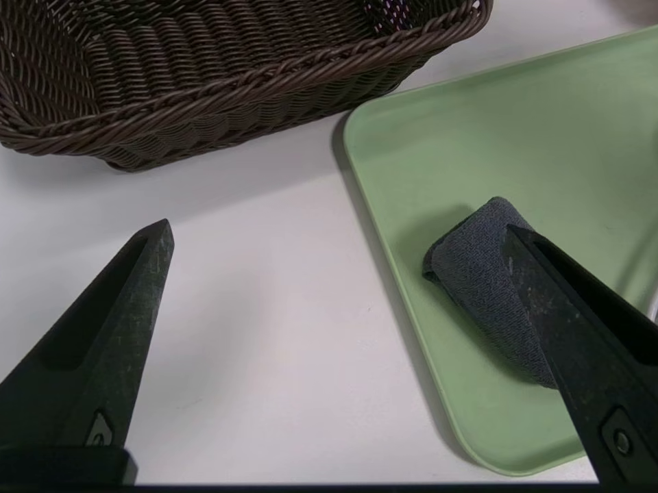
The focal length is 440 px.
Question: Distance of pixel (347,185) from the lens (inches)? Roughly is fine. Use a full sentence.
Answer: Looking through the camera, pixel (347,185) is about 13in away.

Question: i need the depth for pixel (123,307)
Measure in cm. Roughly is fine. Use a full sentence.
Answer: The camera sees pixel (123,307) at a depth of 8cm.

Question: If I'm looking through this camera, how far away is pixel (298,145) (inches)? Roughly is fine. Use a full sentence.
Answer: From the viewpoint of this photo, pixel (298,145) is 13in away.

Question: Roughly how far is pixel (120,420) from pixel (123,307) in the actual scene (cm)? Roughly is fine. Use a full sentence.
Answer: The real-world distance between pixel (120,420) and pixel (123,307) is approximately 2cm.

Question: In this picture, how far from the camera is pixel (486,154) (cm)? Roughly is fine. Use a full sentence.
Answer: Relative to the camera, pixel (486,154) sits at a depth of 34cm.

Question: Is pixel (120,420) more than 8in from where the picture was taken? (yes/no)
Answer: no

